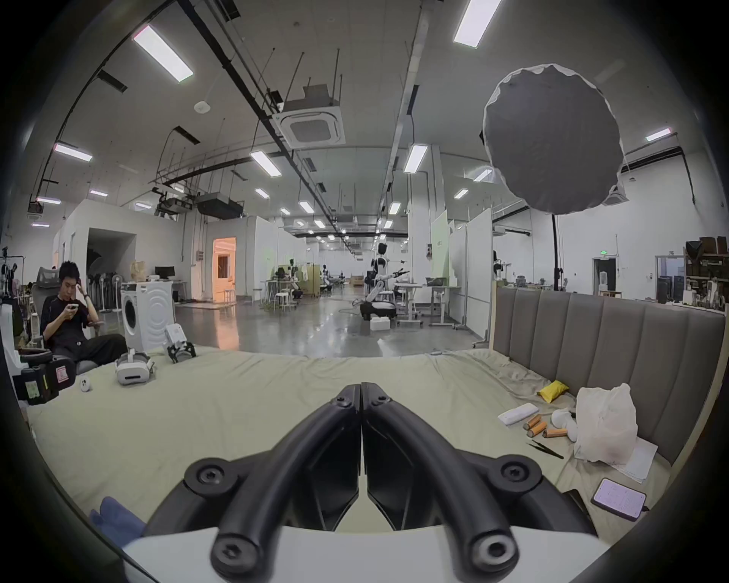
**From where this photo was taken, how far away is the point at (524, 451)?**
0.32 m

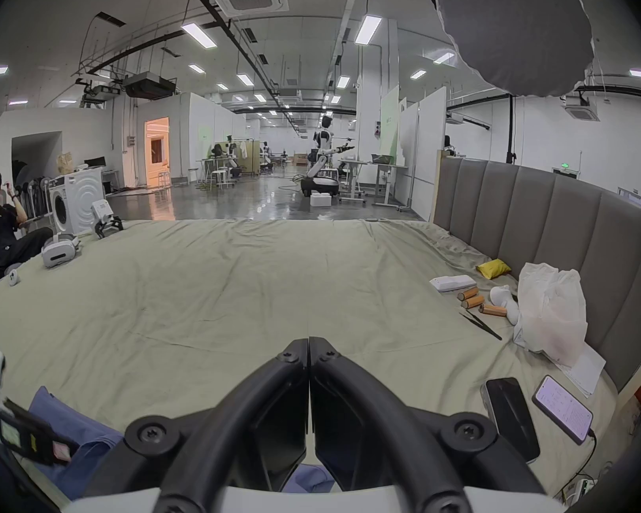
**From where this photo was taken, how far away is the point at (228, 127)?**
6.01 m

